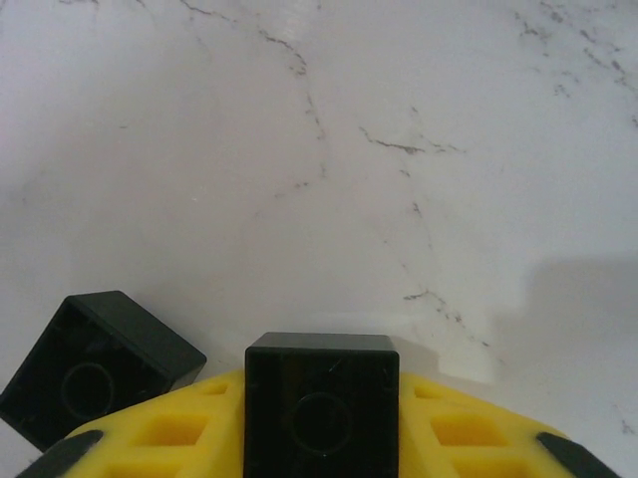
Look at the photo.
3D dist point x=371, y=98 to the small black plastic brick seen at x=321, y=397 - 77mm
point x=481, y=295 ↔ point x=546, y=364 distance - 23mm
the small black plastic brick seen at x=321, y=397 distance from lens - 86mm
point x=0, y=289 depth from viewpoint - 116mm
point x=238, y=188 distance from lens - 109mm
point x=0, y=289 → point x=410, y=131 length - 127mm
